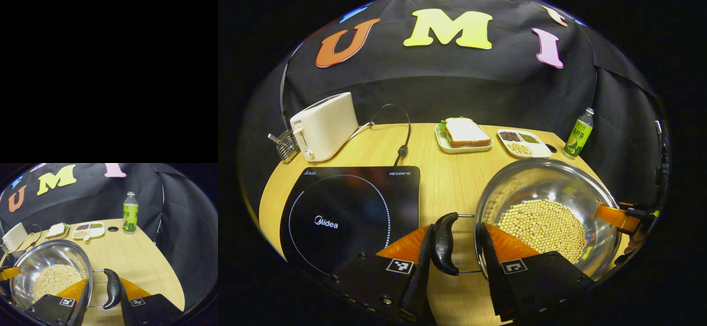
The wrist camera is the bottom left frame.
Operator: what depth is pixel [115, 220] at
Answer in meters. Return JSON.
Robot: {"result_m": 0.499}
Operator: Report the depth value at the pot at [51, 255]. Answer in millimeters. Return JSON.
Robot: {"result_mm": 206}
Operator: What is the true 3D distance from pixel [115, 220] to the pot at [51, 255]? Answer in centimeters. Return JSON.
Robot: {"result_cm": 42.8}
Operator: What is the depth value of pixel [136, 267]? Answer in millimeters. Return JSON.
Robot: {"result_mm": 214}
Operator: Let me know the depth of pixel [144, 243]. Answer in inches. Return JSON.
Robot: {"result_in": 11.7}
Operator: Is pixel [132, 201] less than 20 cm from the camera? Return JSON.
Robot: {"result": false}
